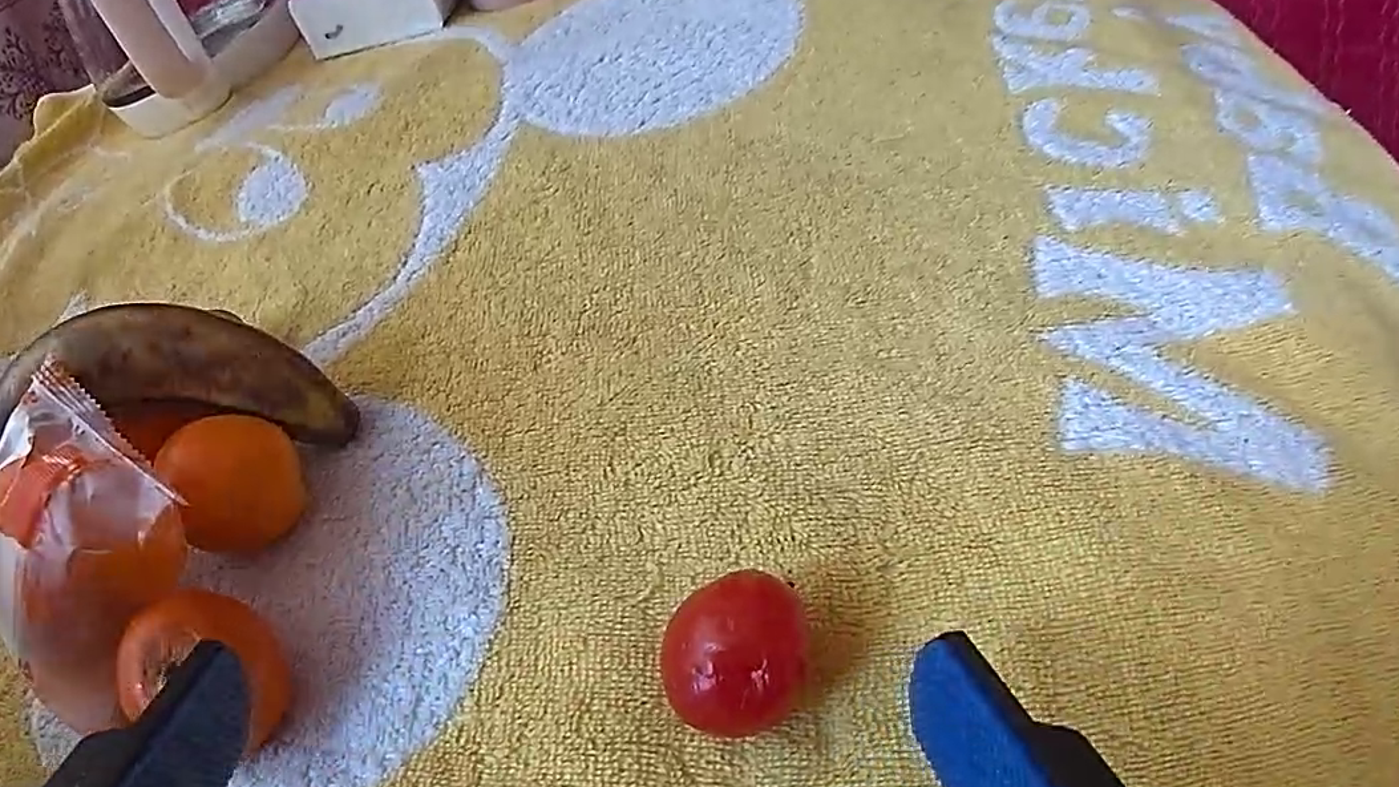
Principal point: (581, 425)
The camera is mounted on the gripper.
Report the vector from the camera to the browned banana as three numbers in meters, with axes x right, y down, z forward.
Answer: (-0.119, -0.015, 0.193)
